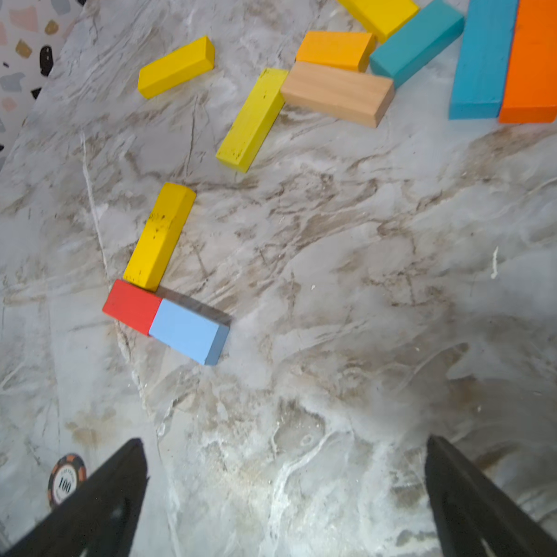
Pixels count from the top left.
The arm brings its fingertips to the short blue block near (434,28) by translating the gripper 102 mm right, 136 mm up and 210 mm forward.
The z-distance from the camera to the long yellow block near (159,238) is 269 mm.
Right now, the short red block near (131,304) is 211 mm from the gripper tips.
